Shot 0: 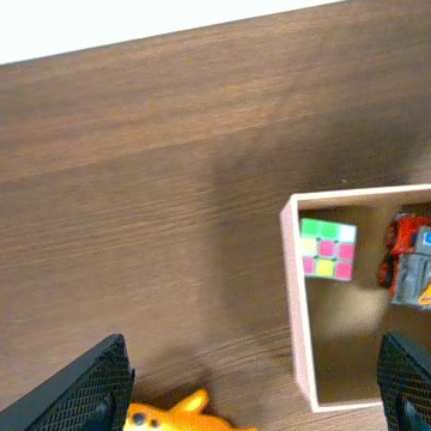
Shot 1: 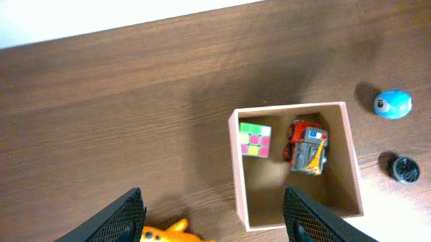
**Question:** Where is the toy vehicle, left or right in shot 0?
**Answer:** Right

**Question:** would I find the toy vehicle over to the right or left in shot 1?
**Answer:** Right

